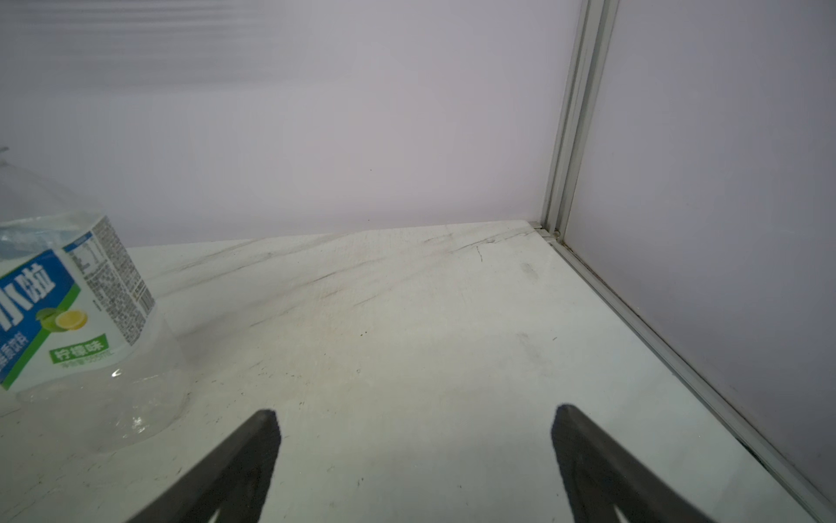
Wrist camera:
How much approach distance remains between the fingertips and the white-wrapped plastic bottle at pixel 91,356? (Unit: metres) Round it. around 0.06 metres
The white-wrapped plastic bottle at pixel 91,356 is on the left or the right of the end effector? left
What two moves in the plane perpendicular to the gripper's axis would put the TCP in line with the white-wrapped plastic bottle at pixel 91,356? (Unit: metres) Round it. 0.19 metres left and 0.04 metres down
